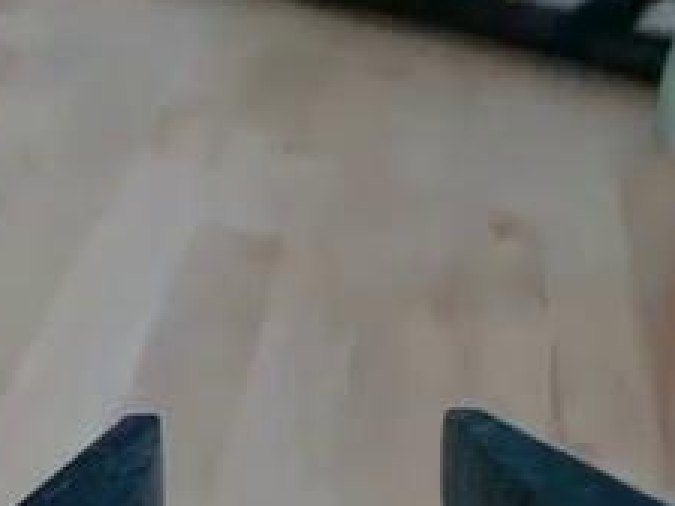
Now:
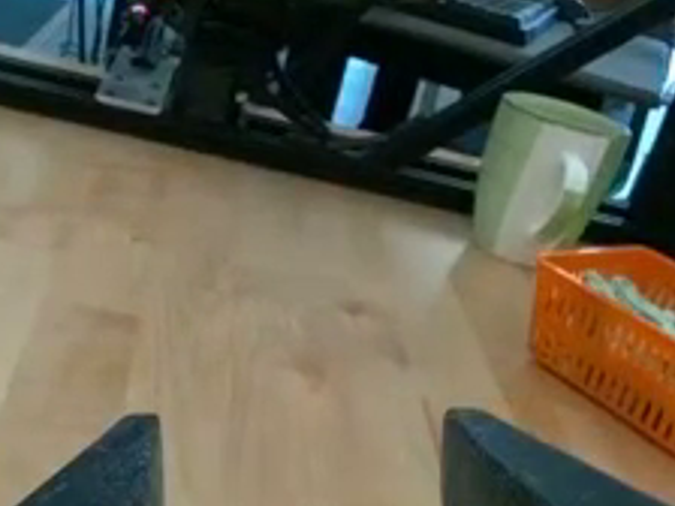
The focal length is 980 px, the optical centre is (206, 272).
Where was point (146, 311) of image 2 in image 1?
[289, 237]
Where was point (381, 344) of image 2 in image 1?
[522, 273]
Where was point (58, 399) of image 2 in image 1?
[196, 342]
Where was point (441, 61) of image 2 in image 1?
out of view
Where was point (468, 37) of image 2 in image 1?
out of view
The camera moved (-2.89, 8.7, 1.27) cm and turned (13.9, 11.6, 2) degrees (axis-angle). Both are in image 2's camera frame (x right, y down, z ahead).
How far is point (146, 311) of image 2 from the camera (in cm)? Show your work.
Same point in image 1: (289, 237)
Lens distortion: small
With the camera's turn undone = (289, 237) rotated by (-13.9, -11.6, -2) degrees = (92, 479)
Parallax in y = 479 - 311 = 168 px
Pixels from centre = 479 - 272 = 207 px
Depth = (focal length · move down - pixels from centre · move ahead) / parallax = (980 · 8.7 - 207 · 1.27) / 168 = (8526 - 262.89) / 168 = 8263.11 / 168 = 49.2 cm
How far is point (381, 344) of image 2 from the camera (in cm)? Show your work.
Same point in image 1: (522, 273)
Lens distortion: small
With the camera's turn undone = (522, 273) rotated by (-13.9, -11.6, -2) degrees = (323, 503)
Parallax in y = 503 - 344 = 159 px
Pixels from centre = 503 - 272 = 231 px
Depth = (focal length · move down - pixels from centre · move ahead) / parallax = (980 · 8.7 - 231 · 1.27) / 159 = (8526 - 293.37) / 159 = 8232.63 / 159 = 51.8 cm
